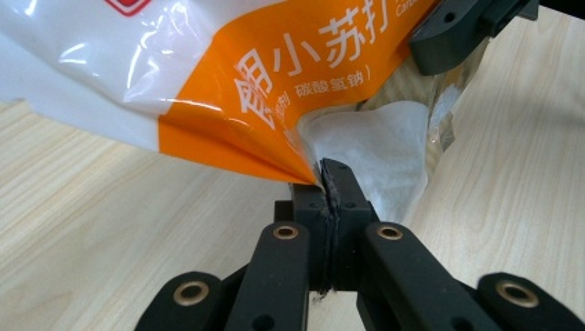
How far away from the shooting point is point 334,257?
0.082 m

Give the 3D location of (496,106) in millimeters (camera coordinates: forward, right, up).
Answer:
(235, 163, 46)

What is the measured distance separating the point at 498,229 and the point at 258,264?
0.178m

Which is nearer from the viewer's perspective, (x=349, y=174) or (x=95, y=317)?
(x=349, y=174)

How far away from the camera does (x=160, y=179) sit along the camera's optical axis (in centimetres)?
18.2

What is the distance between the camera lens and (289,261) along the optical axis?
6.2 cm

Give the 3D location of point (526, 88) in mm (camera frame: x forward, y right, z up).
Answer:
(249, 198, 64)

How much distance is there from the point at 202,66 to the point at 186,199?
0.124 meters

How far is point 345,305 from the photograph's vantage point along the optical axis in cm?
15.2

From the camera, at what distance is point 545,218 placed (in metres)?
0.186

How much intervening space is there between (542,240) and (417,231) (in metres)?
0.077

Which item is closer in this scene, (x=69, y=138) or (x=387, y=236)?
(x=387, y=236)

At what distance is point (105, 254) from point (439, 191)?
0.653 feet

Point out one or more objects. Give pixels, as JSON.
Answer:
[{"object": "bag", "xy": [276, 83]}]

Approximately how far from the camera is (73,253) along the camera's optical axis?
156 mm

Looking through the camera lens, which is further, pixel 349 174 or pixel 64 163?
pixel 64 163

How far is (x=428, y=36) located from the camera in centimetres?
8.8

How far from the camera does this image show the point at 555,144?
218mm
